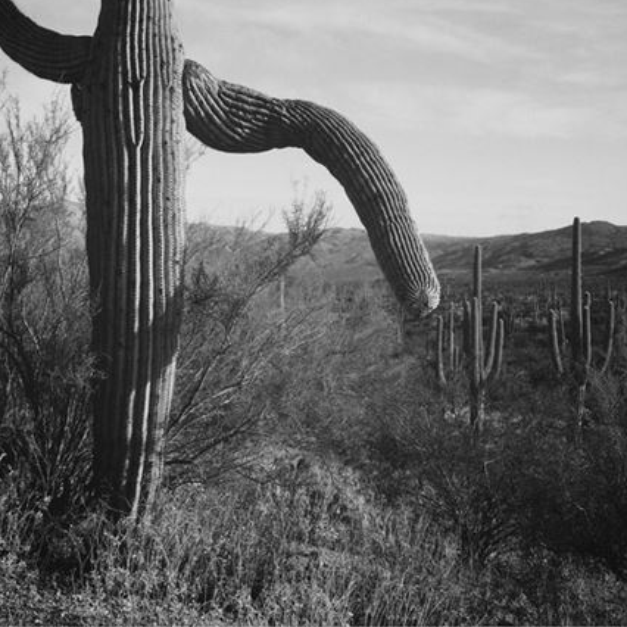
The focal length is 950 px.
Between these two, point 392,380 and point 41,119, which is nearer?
point 41,119

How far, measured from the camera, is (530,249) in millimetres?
8266

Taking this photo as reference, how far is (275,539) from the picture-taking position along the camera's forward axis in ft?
14.7

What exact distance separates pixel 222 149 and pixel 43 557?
2072 millimetres

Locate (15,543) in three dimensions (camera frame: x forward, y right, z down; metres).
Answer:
(4.12, -1.31, 1.01)

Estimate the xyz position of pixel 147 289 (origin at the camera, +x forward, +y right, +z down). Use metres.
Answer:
(4.19, -0.74, -0.11)

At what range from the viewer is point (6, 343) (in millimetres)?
4654

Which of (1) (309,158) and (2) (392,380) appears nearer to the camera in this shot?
(1) (309,158)

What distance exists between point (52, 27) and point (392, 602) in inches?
124

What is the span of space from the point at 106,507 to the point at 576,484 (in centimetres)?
290

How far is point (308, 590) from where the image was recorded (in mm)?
4071

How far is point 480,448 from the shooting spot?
24.0 ft

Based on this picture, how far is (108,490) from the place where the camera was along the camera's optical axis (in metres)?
4.28

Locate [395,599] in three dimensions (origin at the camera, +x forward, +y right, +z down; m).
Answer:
(4.11, 0.35, 1.23)

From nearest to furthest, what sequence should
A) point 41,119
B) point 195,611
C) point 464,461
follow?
point 195,611, point 41,119, point 464,461

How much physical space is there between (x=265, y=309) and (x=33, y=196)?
200 cm

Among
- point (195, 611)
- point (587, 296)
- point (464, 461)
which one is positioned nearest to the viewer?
point (195, 611)

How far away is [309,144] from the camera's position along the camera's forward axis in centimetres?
435

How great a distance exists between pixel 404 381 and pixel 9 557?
648cm

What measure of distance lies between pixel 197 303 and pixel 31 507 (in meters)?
1.26

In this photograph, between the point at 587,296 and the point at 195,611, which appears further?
the point at 587,296

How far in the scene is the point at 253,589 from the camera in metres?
4.23

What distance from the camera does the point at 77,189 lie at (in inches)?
206
